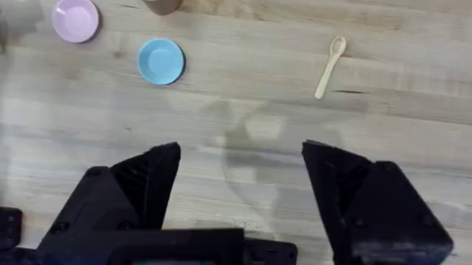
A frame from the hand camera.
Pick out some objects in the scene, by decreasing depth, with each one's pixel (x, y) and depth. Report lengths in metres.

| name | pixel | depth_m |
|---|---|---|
| blue bowl | [160, 61] | 0.462 |
| pink bowl | [74, 20] | 0.461 |
| wooden spoon | [338, 46] | 0.458 |

